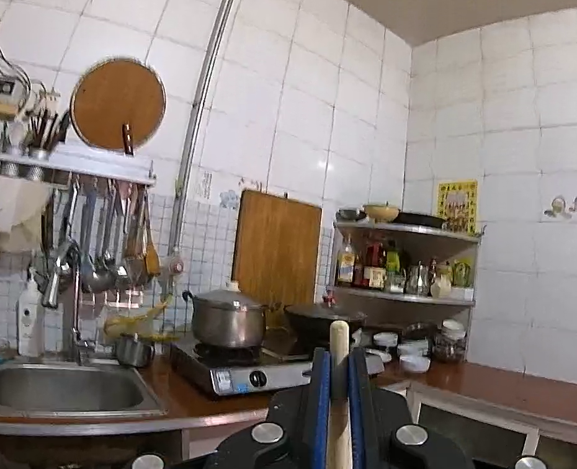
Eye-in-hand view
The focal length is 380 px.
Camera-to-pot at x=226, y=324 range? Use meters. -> Its depth is about 1.14 m.
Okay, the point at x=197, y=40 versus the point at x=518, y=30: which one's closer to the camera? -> The closer one is the point at x=197, y=40.
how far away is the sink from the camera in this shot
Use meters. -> 0.88 m.
